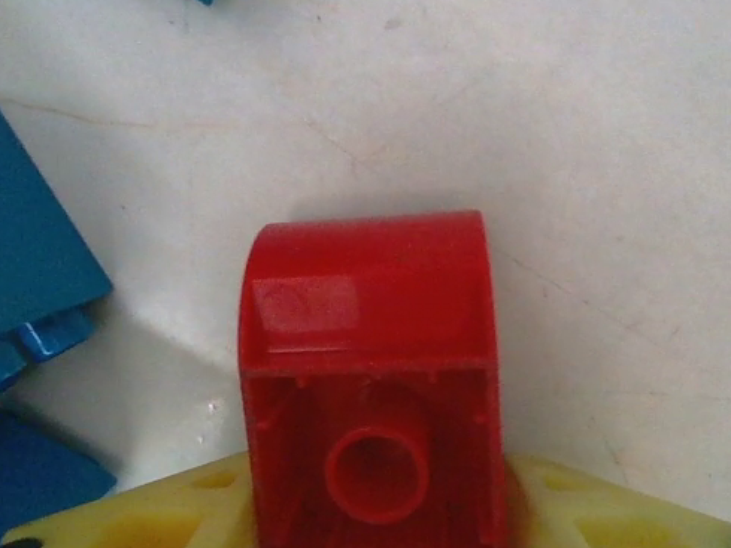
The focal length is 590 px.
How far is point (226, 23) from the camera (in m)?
0.09
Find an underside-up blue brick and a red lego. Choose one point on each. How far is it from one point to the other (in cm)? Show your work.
Underside-up blue brick: at (5, 276), depth ~ 7.6 cm
Red lego: at (370, 348), depth ~ 7.3 cm
Gap across the image ~ 4.9 cm
Depth gap = 7.6 - 7.3 = 0.3 cm
Straight-line distance = sqrt(gap across the image**2 + depth gap**2) = sqrt(4.9**2 + 0.3**2) = 4.9 cm
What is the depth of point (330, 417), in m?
0.08
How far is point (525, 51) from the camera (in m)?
0.08
